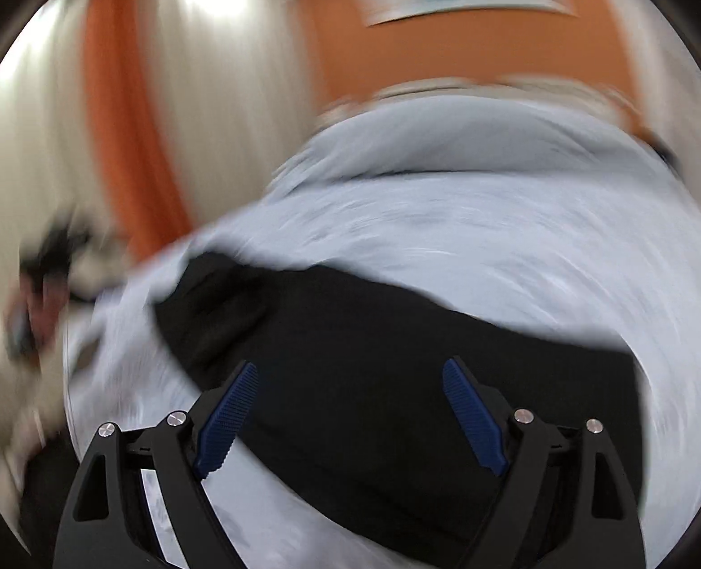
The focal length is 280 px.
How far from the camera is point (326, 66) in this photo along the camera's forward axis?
1874 mm

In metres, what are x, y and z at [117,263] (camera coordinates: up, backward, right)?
(0.107, -1.009, -1.154)

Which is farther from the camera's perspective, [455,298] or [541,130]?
[541,130]

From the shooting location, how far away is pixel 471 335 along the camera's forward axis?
8.58 inches

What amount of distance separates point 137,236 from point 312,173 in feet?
3.129

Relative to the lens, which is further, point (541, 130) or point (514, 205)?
point (541, 130)

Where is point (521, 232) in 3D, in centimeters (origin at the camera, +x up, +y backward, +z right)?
(8.3, -37.8, 27.4)

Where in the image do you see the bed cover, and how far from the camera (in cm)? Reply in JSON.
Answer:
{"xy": [485, 227], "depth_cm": 41.4}

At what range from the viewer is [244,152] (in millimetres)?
1553

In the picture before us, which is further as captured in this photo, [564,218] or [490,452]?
[564,218]

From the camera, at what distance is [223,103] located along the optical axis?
4.318 ft

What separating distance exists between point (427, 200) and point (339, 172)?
0.484 m

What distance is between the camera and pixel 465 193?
58.9 centimetres

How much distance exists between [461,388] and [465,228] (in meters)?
0.381

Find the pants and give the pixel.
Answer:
[373, 375]

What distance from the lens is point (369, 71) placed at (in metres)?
1.724

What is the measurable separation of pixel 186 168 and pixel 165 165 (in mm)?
162

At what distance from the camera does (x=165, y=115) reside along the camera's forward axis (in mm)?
1031

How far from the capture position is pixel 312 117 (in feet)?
6.366
